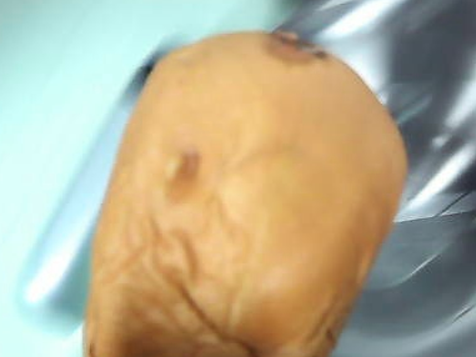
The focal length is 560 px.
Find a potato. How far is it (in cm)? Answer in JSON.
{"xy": [261, 169], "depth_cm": 8.3}
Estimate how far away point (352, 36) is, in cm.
23.0
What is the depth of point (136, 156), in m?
0.093
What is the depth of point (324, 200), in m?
0.084
